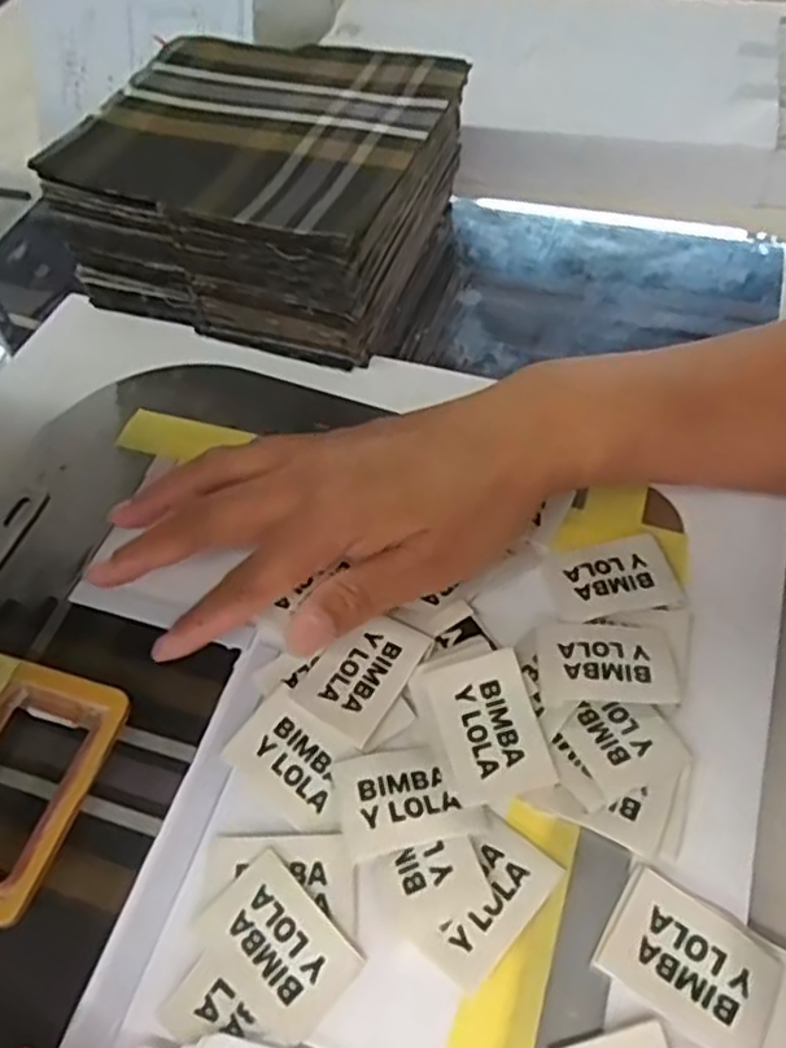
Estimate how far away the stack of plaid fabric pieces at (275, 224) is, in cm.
42.5
